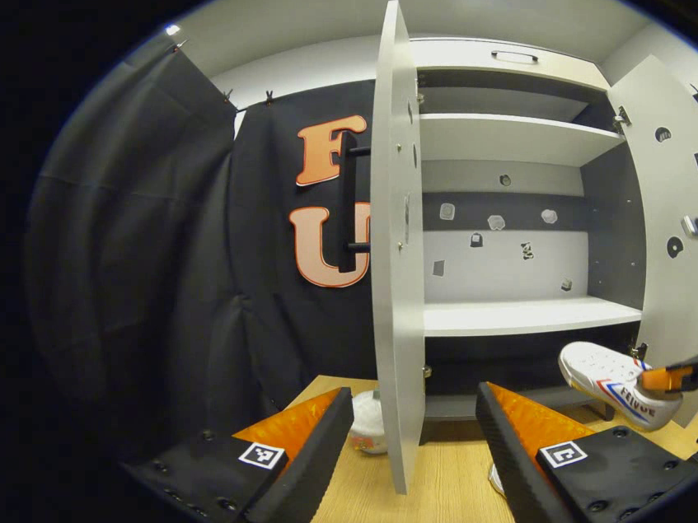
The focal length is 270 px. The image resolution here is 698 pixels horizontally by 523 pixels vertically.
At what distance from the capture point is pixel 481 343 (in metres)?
0.552

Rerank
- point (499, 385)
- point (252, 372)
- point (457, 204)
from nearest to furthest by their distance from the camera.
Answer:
point (499, 385)
point (457, 204)
point (252, 372)

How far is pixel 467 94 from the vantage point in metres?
0.510

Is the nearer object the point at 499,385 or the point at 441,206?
the point at 499,385

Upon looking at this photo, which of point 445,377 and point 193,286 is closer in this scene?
point 445,377

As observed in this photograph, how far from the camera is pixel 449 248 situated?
2.001ft

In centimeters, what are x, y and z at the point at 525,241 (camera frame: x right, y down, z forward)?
(43.6, -6.1, 55.1)

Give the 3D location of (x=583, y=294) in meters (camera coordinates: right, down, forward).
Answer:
(0.615, 0.099, 0.489)

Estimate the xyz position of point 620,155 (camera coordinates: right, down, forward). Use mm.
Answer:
(569, -289, 294)

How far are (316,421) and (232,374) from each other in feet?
2.683

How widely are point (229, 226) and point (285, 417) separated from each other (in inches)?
36.41

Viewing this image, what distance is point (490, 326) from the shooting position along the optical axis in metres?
0.375

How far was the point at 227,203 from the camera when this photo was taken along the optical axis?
3.028 ft

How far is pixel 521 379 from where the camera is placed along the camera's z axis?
0.427 meters

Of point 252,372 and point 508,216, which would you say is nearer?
point 508,216

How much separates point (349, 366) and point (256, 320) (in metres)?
0.361

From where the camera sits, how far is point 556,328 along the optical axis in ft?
1.049

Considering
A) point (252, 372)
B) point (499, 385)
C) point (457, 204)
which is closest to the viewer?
point (499, 385)

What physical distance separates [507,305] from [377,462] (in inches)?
19.35

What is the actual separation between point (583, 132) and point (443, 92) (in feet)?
1.219

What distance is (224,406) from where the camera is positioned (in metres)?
0.695

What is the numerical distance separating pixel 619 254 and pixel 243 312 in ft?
3.646

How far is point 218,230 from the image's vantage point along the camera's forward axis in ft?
2.820
